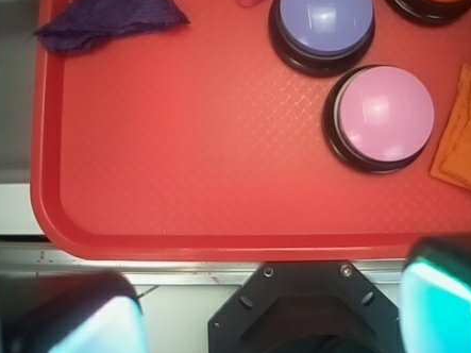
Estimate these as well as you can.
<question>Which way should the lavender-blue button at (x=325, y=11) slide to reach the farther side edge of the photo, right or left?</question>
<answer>left</answer>
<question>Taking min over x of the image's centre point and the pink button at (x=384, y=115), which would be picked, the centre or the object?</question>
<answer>the centre</answer>
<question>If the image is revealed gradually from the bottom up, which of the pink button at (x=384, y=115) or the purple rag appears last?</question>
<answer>the purple rag</answer>
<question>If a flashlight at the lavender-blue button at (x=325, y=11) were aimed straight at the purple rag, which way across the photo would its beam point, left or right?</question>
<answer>left</answer>
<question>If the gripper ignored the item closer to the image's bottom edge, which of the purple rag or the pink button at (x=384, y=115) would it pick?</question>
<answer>the purple rag</answer>
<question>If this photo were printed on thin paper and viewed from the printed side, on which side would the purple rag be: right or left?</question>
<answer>left</answer>
